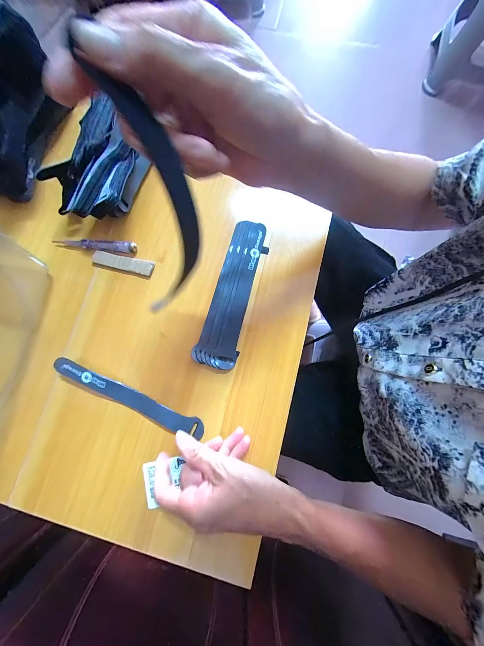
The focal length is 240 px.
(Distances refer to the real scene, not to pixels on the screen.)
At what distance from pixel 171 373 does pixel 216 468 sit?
4.95 inches

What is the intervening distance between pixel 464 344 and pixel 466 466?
0.309 ft

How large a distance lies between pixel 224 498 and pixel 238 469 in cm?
2.6

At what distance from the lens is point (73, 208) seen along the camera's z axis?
276 mm

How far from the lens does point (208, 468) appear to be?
23.5 centimetres

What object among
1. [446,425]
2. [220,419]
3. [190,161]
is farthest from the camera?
[220,419]

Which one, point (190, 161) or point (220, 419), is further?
point (220, 419)

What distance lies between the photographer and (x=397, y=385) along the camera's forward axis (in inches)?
10.26

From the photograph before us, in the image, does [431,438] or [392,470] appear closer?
[431,438]

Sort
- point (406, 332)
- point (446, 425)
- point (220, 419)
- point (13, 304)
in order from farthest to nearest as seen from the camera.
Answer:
point (13, 304) > point (220, 419) > point (406, 332) > point (446, 425)

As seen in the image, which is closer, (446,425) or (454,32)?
(446,425)

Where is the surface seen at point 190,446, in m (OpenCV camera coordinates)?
(-0.054, 0.126, 0.250)

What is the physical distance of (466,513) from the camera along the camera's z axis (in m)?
0.183

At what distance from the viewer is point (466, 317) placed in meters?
0.216

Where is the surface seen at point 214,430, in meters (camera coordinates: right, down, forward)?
(-0.034, 0.127, 0.290)

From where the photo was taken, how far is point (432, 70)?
0.869m

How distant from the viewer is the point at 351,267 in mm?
427

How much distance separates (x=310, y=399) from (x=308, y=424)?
43mm

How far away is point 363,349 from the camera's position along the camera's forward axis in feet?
1.043

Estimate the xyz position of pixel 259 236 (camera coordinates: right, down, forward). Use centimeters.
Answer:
(2.4, -12.0, 32.4)

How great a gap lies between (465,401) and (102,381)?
0.369 m

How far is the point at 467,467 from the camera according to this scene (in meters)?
0.188

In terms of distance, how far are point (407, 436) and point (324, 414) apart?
22.8cm
